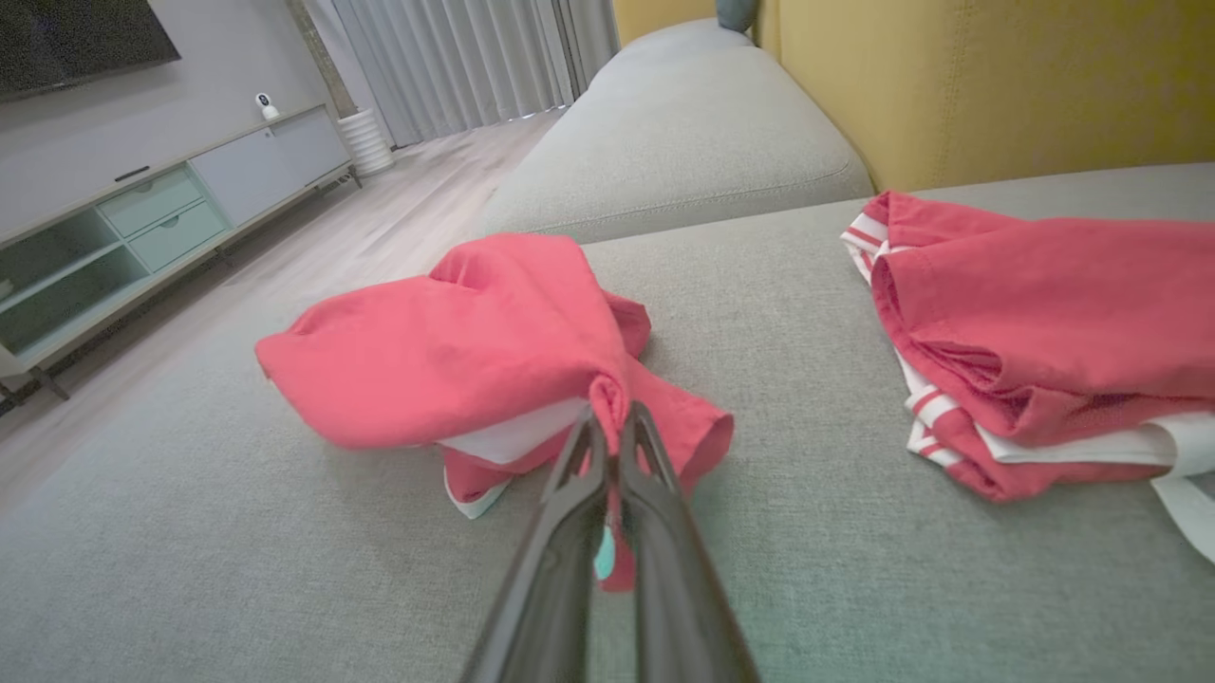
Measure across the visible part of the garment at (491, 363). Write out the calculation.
True size ≈ 11.7 cm
Edge pixels: (476, 240), (507, 487)
Size in pixels = √((507 - 476)² + (487 - 240)²) = 249 px
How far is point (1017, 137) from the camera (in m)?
0.423
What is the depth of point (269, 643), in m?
0.200
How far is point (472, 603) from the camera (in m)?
0.187
